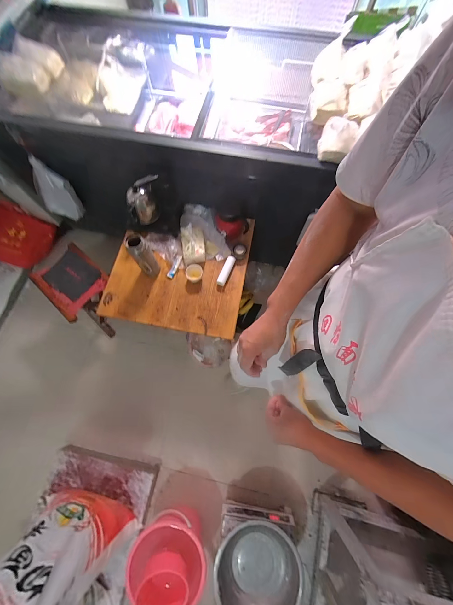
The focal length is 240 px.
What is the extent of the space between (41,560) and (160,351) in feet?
2.949

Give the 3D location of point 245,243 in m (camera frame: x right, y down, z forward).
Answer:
(0.094, -0.293, 1.171)

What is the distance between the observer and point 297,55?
1.240m

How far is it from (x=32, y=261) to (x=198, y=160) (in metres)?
1.460

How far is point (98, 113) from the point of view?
1.219 metres

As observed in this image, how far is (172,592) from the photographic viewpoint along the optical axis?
0.919 m

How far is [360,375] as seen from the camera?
0.268m

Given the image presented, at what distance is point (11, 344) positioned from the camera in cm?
144.9

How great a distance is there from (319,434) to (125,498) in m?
1.206

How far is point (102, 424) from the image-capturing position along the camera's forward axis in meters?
1.374

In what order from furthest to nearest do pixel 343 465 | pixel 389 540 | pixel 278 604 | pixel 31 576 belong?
pixel 389 540, pixel 278 604, pixel 31 576, pixel 343 465

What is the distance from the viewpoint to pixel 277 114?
4.504ft

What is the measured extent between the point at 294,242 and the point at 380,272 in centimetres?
125.3

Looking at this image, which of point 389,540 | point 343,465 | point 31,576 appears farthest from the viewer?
point 389,540

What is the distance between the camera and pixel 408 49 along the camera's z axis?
38.69 inches

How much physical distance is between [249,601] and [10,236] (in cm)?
233.5

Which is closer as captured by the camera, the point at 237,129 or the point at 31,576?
the point at 31,576

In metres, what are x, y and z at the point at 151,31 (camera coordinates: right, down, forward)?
(-0.378, -1.363, 1.192)

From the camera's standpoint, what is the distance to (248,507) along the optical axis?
1139mm

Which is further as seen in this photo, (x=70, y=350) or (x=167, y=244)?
(x=70, y=350)

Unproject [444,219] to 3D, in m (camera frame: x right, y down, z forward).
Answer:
(0.152, -0.058, 0.165)

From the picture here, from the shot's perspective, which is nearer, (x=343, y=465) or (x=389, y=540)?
(x=343, y=465)

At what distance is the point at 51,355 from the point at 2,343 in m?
0.321
